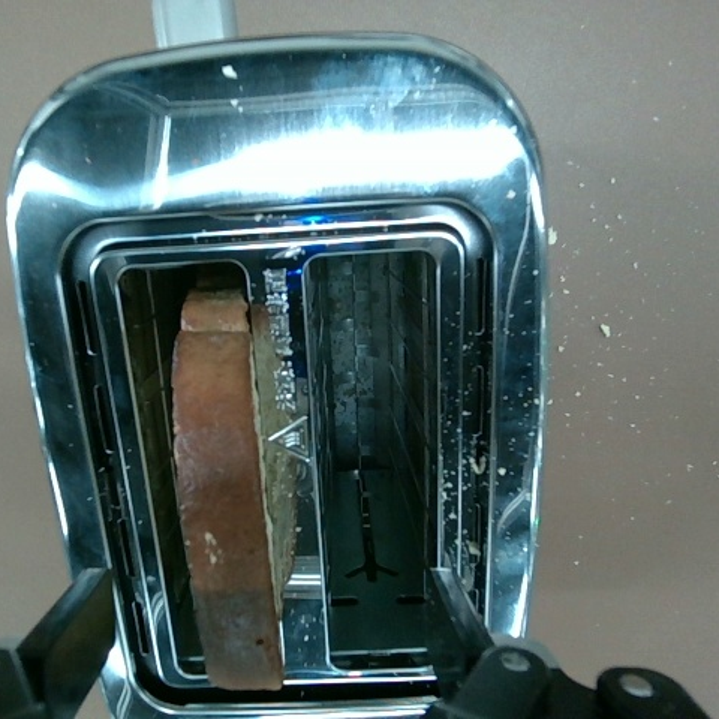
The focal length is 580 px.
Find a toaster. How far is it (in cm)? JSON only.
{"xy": [354, 173], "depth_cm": 14.8}
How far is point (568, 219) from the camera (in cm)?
32.7
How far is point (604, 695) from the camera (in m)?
0.10
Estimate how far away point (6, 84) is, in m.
0.31
